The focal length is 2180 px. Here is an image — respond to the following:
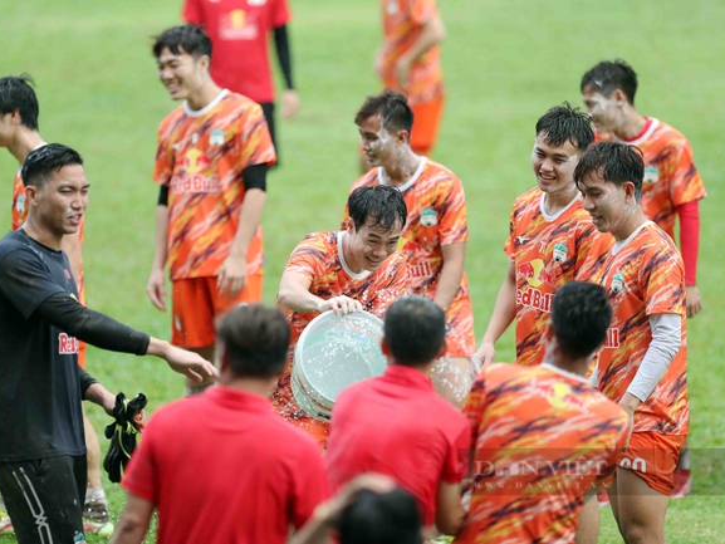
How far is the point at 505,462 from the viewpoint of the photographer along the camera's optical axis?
756cm

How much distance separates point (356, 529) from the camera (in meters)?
5.62

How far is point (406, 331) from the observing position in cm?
752

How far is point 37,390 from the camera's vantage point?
29.0ft

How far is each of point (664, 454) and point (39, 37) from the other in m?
43.7

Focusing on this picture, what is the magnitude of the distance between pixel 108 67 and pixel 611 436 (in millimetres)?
42016

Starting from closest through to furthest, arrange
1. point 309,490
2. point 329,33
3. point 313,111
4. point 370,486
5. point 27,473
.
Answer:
1. point 370,486
2. point 309,490
3. point 27,473
4. point 313,111
5. point 329,33

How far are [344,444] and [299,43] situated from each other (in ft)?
151

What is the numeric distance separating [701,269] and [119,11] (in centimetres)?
3595

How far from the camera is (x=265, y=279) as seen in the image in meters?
23.8

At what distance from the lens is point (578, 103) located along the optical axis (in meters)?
39.4

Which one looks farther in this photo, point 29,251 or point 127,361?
point 127,361

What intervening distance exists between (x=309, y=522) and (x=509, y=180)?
28.2 m

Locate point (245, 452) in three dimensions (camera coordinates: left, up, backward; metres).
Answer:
(0.36, -0.55, -6.68)

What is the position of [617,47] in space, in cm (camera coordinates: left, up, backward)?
(-605, 533, -5163)

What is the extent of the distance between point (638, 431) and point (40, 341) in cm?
278

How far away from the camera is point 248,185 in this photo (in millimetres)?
14311

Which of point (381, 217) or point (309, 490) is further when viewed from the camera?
point (381, 217)

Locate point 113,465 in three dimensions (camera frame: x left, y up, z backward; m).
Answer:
(1.07, -0.83, -9.39)

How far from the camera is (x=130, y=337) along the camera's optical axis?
8.74 metres

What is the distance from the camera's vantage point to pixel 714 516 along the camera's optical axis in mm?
12855

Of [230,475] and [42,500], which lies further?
[42,500]

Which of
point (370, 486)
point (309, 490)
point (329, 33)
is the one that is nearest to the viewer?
point (370, 486)
